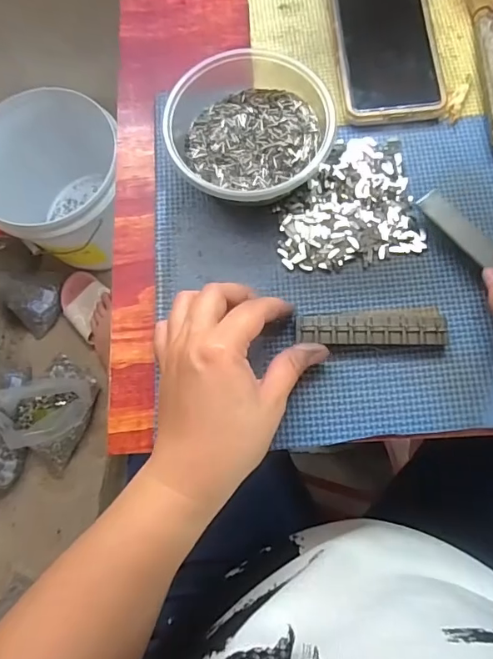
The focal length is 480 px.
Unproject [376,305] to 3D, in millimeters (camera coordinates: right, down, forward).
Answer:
(91, -17, 331)

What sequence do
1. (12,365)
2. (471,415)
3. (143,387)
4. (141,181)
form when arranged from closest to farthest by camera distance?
1. (471,415)
2. (143,387)
3. (141,181)
4. (12,365)

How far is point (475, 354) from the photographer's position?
316 millimetres

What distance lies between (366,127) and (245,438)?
0.843 ft

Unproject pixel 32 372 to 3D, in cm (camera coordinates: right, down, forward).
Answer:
(-45.2, 9.0, 102.9)

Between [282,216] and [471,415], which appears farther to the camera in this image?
[282,216]

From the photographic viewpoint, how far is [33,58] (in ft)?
2.625

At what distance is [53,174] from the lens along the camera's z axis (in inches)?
40.42

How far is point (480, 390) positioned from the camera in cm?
30.9

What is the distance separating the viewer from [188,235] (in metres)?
0.352

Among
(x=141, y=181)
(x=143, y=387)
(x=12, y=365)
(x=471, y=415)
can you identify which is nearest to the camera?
(x=471, y=415)

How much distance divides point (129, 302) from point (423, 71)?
0.285m

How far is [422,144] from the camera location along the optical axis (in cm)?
35.6

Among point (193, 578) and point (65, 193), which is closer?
point (193, 578)

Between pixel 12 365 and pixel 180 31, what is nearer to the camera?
pixel 180 31

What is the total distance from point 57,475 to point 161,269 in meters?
0.772

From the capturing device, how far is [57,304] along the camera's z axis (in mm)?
1014

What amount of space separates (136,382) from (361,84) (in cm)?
27.9

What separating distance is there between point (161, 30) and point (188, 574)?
46.5 centimetres

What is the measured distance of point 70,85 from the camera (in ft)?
2.739

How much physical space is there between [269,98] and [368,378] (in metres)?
0.214

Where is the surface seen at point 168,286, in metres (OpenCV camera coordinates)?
(-0.055, -0.031, 0.341)

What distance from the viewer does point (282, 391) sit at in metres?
0.288
